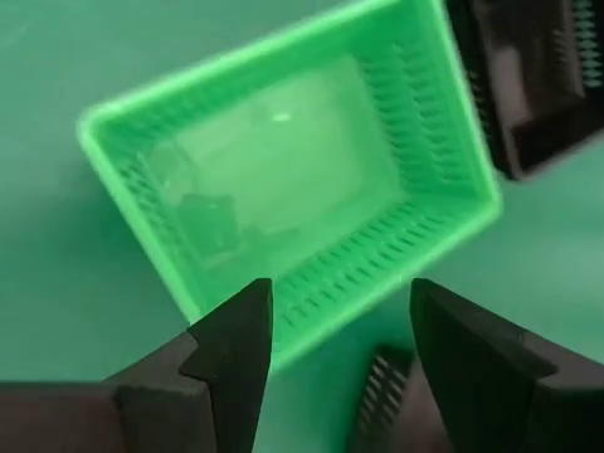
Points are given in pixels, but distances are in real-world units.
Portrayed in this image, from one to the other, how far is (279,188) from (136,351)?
0.363 ft

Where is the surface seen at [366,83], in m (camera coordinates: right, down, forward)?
(0.036, -0.078, 0.223)

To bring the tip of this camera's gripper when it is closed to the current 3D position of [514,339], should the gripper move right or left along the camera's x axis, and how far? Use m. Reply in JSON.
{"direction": "right", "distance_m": 0.026}

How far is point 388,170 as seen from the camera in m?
0.237

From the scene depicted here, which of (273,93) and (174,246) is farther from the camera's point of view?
(273,93)

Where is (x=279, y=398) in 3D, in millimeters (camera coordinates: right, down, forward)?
(-13, 102, 240)

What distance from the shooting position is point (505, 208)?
0.296m

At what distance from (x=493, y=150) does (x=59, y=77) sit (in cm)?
22.2

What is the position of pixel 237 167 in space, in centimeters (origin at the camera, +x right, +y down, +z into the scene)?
(-3.3, -3.0, 20.7)

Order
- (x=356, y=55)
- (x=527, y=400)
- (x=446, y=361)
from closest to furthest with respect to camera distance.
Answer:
(x=527, y=400), (x=446, y=361), (x=356, y=55)

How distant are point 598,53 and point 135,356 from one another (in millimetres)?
355

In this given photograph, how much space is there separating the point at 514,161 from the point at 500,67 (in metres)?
0.090

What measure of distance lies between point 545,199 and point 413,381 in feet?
0.603

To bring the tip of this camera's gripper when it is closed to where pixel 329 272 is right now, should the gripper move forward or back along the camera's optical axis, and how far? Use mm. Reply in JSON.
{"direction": "forward", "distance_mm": 92}

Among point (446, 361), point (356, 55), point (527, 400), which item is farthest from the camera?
point (356, 55)

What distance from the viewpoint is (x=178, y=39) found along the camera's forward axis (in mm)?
195

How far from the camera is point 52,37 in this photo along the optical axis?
175mm

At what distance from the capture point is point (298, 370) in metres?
0.243

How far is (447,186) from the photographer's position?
8.26 inches

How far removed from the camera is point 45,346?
188 millimetres

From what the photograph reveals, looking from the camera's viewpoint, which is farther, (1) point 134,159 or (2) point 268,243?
(2) point 268,243

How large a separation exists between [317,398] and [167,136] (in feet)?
0.577

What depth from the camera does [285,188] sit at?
0.218 metres

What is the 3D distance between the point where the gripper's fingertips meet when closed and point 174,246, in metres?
0.099

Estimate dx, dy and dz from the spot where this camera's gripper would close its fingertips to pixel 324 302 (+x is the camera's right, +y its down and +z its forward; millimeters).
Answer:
(-1, 14, 71)

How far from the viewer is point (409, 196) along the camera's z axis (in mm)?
235
